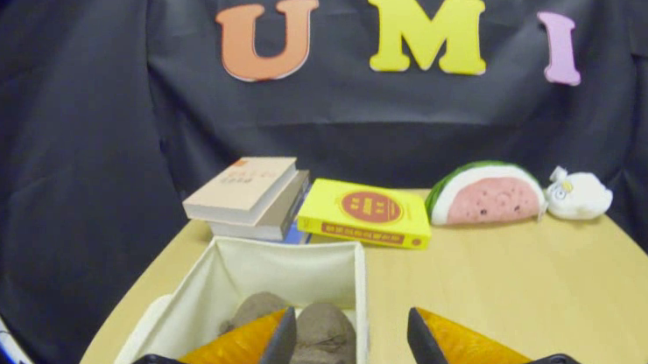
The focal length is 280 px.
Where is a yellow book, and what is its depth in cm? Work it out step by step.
Position in the image: (348, 212)
Edge pixels: (303, 203), (428, 223)
Size in the image = sqrt((428 - 303)^2 + (223 - 203)^2) = 127 px
Actual size: about 25.7 cm
Distance = focal length * actual size / size in the image = 280 * 25.7 / 127 = 56.7 cm
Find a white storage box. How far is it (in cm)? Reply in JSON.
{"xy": [309, 273], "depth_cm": 31.2}
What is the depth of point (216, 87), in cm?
78.3
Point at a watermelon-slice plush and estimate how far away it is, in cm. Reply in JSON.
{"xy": [489, 192], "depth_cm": 57.8}
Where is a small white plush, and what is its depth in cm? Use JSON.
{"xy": [578, 196], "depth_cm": 55.6}
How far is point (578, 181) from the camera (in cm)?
57.7
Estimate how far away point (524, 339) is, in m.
0.31
